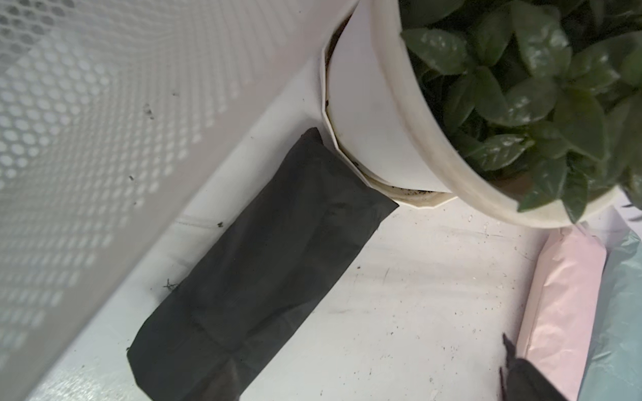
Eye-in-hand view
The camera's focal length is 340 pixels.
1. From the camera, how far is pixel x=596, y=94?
About 9.9 centimeters from the camera.
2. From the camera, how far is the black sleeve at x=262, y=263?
About 20.1 centimeters from the camera.
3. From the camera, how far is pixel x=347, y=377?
About 26.2 centimeters from the camera.
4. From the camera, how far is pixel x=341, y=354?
About 26.0 centimeters from the camera.
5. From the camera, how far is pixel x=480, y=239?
About 29.2 centimeters from the camera.
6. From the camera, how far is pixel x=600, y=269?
About 28.0 centimeters from the camera.
